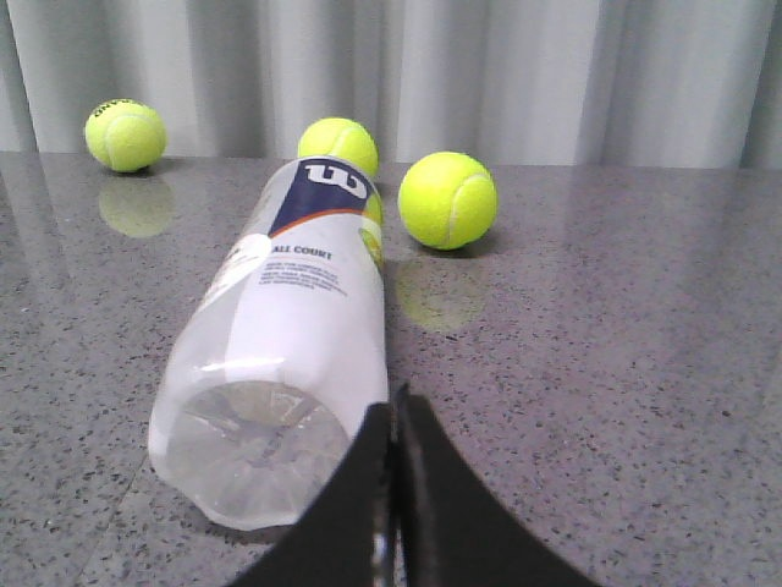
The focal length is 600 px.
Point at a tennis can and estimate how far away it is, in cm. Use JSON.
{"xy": [284, 332], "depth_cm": 18.3}
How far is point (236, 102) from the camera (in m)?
0.637
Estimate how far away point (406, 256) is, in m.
0.409
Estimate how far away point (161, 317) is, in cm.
32.4
